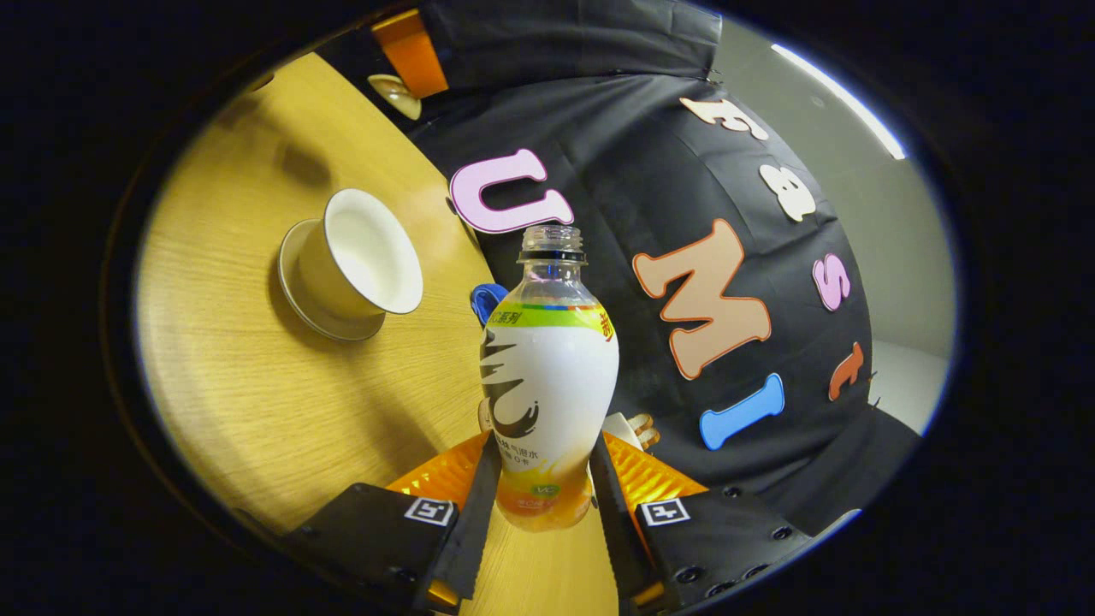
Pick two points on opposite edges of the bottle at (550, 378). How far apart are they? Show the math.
Real span ≈ 5.5 cm
Opposite edges: (482, 378), (616, 378)
Apparent span = 616 - 482 = 134 px
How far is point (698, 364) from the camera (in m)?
0.61
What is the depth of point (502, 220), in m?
0.68
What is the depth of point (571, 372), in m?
0.10
